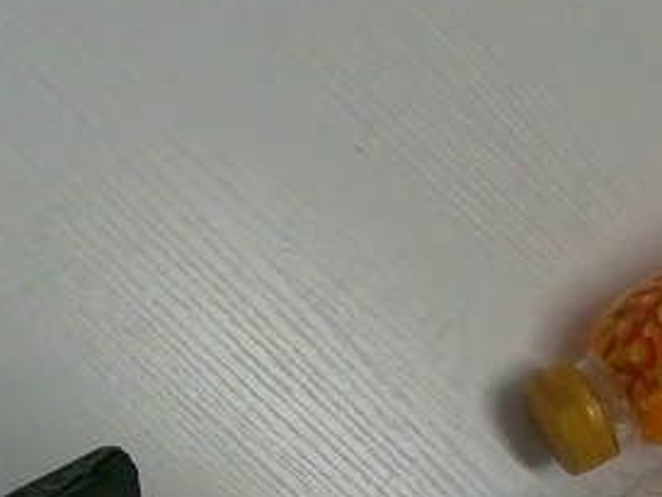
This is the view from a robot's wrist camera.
In this image, the depth of pixel [352, 270] is roughly 35.0 centimetres.
Pixel [527, 129] and pixel [391, 66] sit about 5.9 centimetres from each other.
The Euclidean distance from pixel [207, 110] to pixel [352, 270] measures 7.6 centimetres.
As for pixel [527, 129] and pixel [122, 340], the farther away is pixel [527, 129].
